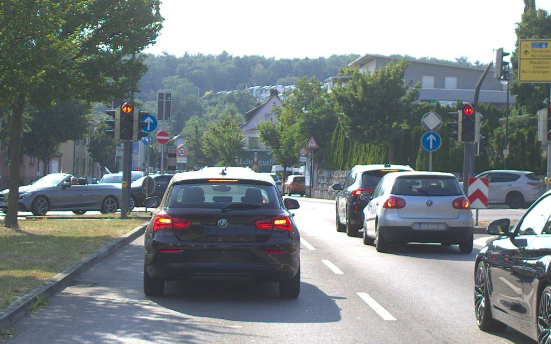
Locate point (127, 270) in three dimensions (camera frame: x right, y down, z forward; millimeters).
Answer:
(-2084, 1374, 19783)

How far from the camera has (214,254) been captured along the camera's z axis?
15.2m

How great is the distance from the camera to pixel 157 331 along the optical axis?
12626mm

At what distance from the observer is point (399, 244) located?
83.2 feet

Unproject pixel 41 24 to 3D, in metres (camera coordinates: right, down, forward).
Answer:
(-3.24, -2.04, 19.49)

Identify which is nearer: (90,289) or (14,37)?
(90,289)

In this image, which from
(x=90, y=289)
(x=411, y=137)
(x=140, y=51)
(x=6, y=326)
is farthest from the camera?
(x=411, y=137)

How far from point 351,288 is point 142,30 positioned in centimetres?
1389

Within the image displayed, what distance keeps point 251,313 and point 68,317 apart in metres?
2.10

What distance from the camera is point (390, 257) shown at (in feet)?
77.8

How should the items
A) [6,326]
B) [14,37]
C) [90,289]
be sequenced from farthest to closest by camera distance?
[14,37], [90,289], [6,326]

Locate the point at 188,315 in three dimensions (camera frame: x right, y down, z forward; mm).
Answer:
(-870, 1427, 14079)

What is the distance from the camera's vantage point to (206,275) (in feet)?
50.2

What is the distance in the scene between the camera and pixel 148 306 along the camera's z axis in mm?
14973

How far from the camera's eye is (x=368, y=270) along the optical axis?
20.8m

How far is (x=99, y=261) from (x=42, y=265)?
1485 millimetres

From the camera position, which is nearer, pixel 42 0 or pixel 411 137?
pixel 42 0

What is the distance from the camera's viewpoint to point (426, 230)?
24967 millimetres

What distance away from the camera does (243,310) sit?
48.0 ft

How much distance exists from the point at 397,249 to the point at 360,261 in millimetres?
2686

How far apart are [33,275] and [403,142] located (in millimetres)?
59748

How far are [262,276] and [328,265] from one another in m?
6.24

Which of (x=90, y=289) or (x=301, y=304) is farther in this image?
(x=90, y=289)
